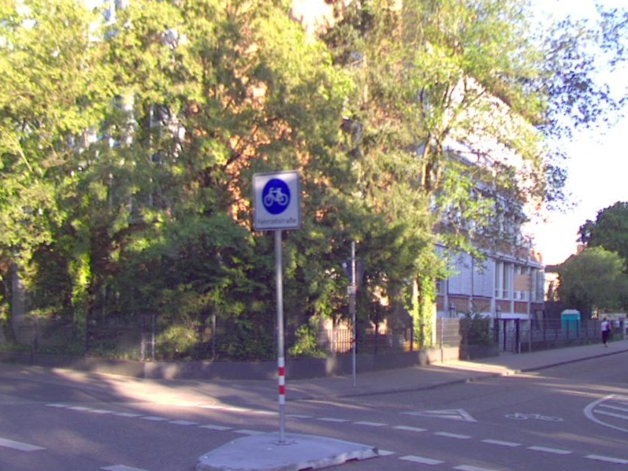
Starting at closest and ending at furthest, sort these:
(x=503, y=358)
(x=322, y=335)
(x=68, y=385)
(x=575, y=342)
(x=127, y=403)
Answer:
(x=127, y=403)
(x=68, y=385)
(x=322, y=335)
(x=503, y=358)
(x=575, y=342)

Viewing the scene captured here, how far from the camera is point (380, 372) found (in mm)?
22446

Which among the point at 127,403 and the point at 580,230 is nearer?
the point at 127,403

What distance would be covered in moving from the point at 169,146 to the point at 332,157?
4.65 metres

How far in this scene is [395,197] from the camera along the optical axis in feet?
78.5

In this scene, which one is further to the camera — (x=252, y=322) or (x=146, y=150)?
(x=146, y=150)

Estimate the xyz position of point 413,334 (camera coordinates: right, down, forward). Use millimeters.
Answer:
(3562, 3444, 27939)

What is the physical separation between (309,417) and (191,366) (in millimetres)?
6257

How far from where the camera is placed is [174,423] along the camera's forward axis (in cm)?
1104

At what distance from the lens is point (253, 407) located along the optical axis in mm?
13490

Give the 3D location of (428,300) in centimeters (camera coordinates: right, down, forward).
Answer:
(406, 225, 2786)

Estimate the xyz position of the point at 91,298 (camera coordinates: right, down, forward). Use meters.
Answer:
(-6.24, 1.74, 21.94)

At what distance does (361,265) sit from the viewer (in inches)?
684

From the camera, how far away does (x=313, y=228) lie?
60.8 feet

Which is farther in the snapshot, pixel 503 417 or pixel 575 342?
pixel 575 342

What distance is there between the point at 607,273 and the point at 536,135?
1897 inches

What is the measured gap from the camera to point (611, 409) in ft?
46.5

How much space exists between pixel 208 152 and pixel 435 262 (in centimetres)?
915

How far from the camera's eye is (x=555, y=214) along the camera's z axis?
29.8 meters

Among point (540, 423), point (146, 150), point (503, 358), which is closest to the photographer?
point (540, 423)

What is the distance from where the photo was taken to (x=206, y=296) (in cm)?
1795

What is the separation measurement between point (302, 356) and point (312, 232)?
127 inches

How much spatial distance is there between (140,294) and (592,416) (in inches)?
407
